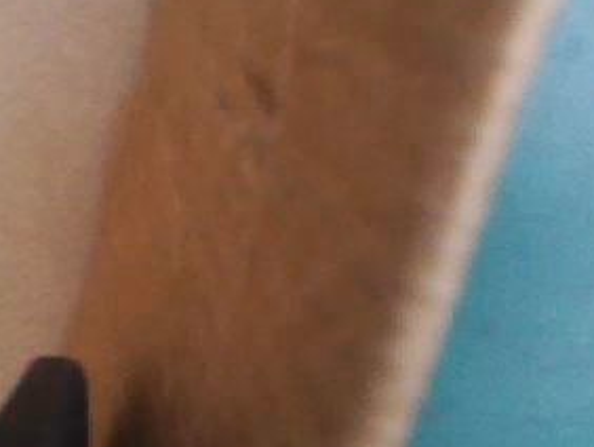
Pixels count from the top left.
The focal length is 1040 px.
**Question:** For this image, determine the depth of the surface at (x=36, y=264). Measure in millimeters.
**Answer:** 156 mm

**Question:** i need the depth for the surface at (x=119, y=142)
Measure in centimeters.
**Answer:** 14.8 cm

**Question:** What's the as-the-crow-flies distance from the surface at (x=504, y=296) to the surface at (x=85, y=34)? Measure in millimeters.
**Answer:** 76 mm

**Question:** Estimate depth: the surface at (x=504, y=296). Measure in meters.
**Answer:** 0.169 m

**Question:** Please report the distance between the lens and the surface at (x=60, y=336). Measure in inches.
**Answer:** 6.3 in

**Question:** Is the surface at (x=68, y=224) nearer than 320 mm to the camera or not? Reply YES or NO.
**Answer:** YES

